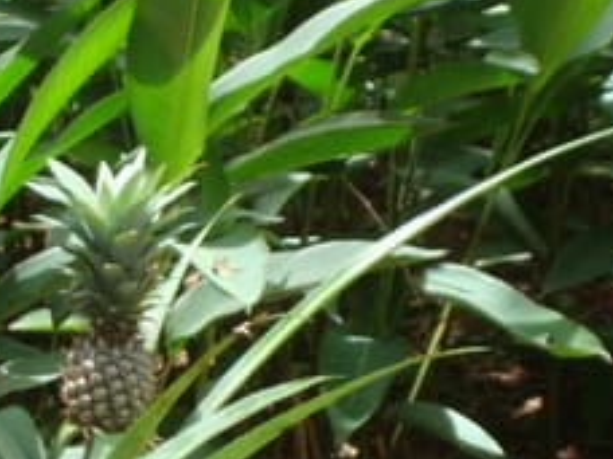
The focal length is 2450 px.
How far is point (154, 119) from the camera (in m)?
2.479
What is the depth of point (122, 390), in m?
2.281
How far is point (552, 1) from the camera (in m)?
2.818
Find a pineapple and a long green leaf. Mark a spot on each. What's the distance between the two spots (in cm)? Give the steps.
Pineapple: pixel (111, 283), depth ≈ 229.2 cm
Long green leaf: pixel (369, 264), depth ≈ 215.9 cm
Offset in the image plane ≈ 22.6 cm
Depth offset = 229.2 - 215.9 = 13.3 cm
Total distance = √(offset in the image plane² + depth offset²) = √(22.6² + 13.3²) = 26.2 cm
